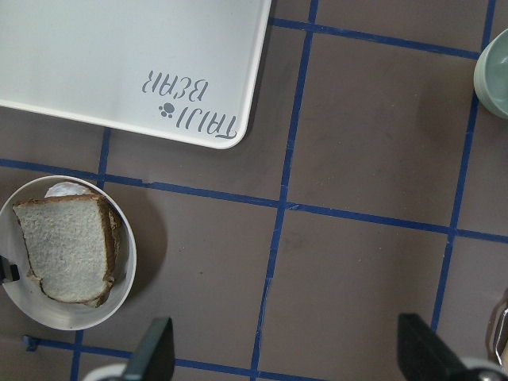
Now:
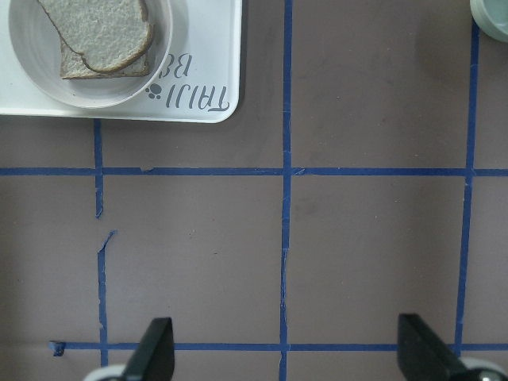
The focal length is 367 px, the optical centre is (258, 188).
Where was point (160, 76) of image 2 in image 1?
[175, 97]
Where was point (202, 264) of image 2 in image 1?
[187, 282]
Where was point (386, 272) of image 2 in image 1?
[361, 315]
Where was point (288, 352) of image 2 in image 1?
[257, 379]
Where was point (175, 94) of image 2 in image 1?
[187, 116]
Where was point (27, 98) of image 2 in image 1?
[44, 97]
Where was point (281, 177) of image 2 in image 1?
[275, 209]
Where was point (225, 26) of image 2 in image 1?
[243, 60]
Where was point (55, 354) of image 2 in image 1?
[28, 349]
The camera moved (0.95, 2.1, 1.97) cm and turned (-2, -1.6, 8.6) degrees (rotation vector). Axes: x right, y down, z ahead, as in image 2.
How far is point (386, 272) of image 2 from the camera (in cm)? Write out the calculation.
Same point in image 1: (361, 315)
Lens distortion: small
Without the rotation = (361, 315) rotated by (2, 1.6, -8.6) degrees = (388, 284)
Shift in y = 284 - 272 = 12 px
Pixels from centre = 284 - 188 = 96 px
Depth = (focal length * move down - pixels from centre * move ahead) / shift = (367 * 2.1 - 96 * 1.97) / 12 = (770.7 - 189.12) / 12 = 581.58 / 12 = 48.5 cm
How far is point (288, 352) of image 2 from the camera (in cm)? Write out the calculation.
Same point in image 1: (257, 379)
Lens distortion: small
Without the rotation = (257, 379) rotated by (2, 1.6, -8.6) degrees = (294, 361)
Shift in y = 361 - 352 = 9 px, too small to triangulate
Depth by eye: about 49.8 cm
